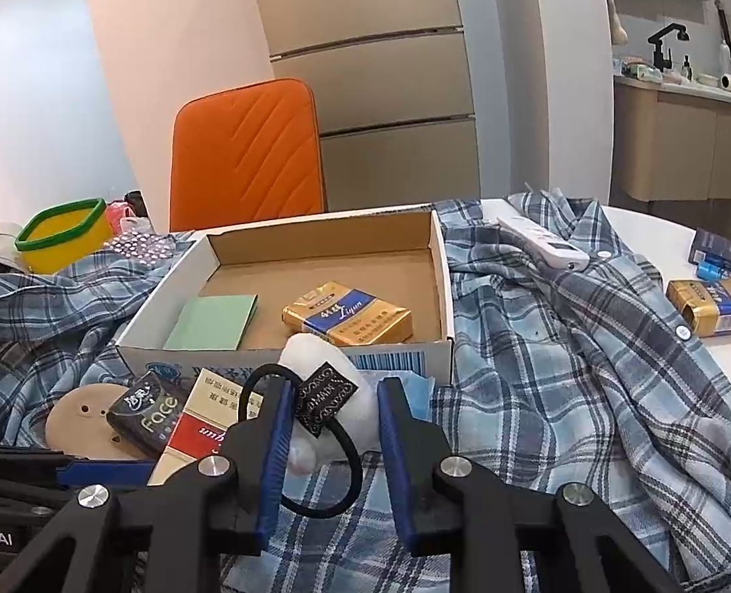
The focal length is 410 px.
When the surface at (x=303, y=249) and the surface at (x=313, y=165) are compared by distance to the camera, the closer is the surface at (x=303, y=249).
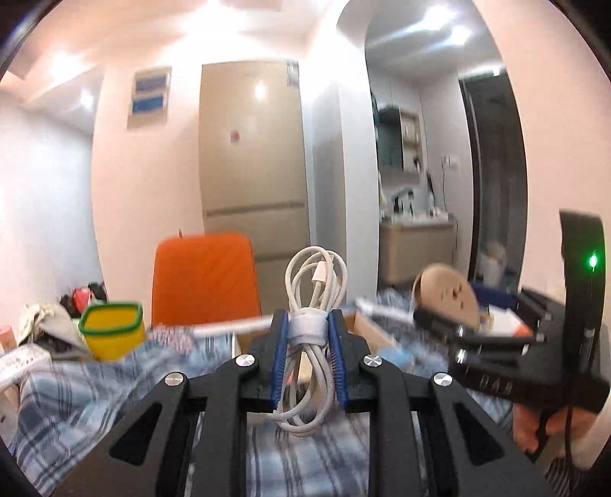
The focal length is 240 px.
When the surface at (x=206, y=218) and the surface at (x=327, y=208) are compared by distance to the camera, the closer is the surface at (x=206, y=218).
